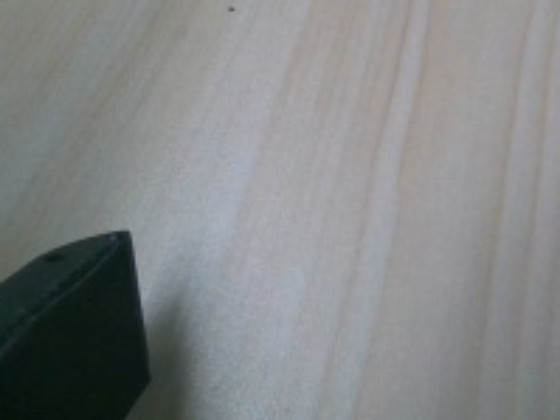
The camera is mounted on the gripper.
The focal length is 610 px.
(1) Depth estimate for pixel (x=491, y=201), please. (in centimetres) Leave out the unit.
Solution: 10.5
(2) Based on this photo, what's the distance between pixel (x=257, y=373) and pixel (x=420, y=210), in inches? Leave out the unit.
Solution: 1.5
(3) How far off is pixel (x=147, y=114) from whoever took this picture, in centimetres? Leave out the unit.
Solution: 12.3
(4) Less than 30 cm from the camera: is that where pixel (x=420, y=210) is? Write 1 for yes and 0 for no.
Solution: 1
